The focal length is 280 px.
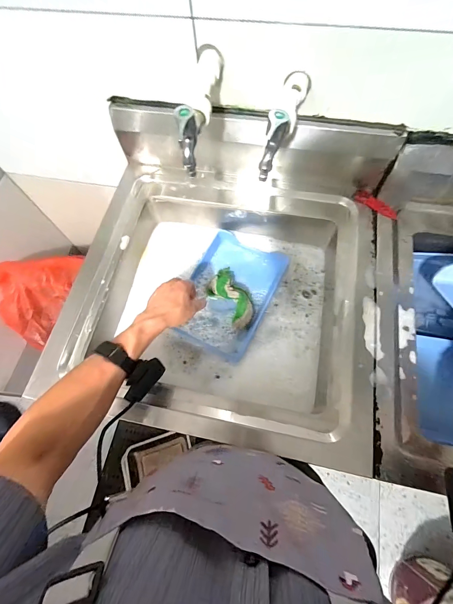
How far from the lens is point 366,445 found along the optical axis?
1.482ft

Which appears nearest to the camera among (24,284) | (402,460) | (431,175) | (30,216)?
(402,460)

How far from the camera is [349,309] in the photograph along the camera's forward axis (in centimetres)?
53.1

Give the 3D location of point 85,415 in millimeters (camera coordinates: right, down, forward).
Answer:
(-180, 144, 360)

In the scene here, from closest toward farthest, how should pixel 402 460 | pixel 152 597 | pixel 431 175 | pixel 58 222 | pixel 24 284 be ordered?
1. pixel 152 597
2. pixel 402 460
3. pixel 431 175
4. pixel 24 284
5. pixel 58 222

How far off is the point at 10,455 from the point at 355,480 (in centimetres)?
137.2

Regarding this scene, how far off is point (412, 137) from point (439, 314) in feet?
1.231

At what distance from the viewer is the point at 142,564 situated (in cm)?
19.7

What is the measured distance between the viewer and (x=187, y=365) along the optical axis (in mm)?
632

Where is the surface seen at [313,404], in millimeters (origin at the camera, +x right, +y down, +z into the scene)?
(177, 209, 577)

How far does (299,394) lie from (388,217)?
1.412 feet

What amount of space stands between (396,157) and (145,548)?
2.344 ft

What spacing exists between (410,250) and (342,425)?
381 mm

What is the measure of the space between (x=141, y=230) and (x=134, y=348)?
14.72 inches

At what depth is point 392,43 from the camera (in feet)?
1.581

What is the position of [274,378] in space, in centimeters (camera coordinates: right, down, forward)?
(10.2, 16.2, 60.3)

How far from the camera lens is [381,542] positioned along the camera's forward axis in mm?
1149

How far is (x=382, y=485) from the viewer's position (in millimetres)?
1223

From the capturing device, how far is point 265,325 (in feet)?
2.118

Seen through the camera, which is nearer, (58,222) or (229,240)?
(229,240)

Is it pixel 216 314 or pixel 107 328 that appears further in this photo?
pixel 216 314

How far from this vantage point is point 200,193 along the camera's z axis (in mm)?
718
